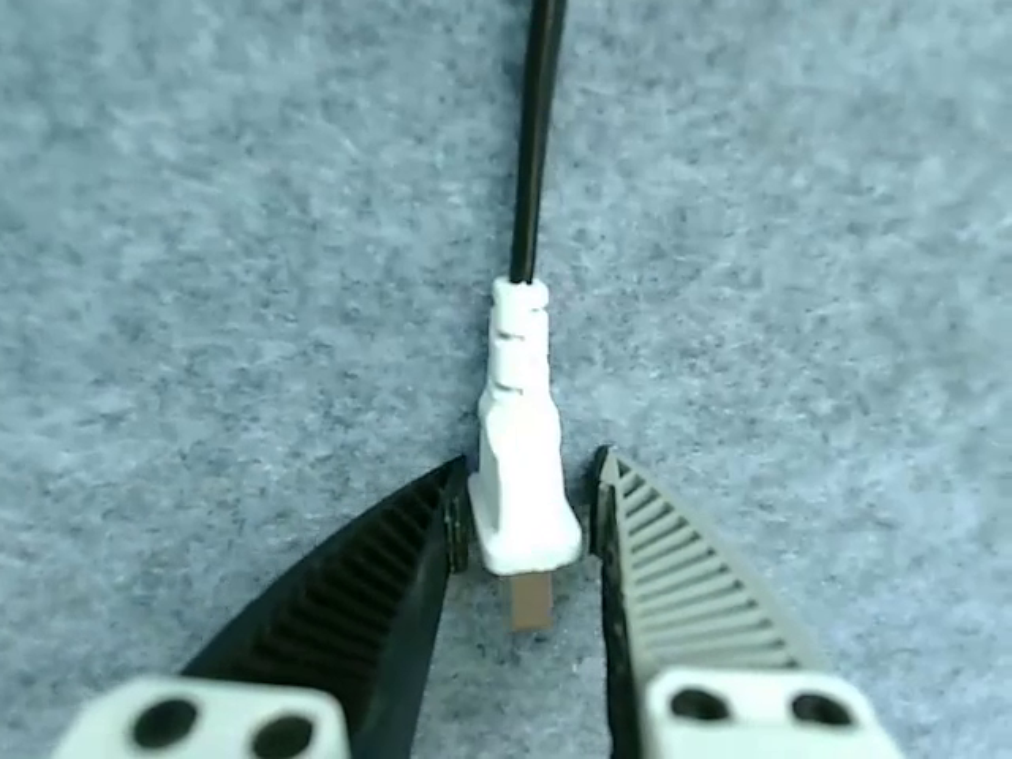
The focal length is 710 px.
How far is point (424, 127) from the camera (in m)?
0.089
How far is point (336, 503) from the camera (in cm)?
11.7
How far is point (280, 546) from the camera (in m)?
0.120
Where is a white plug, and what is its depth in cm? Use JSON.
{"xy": [525, 521], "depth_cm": 10.8}
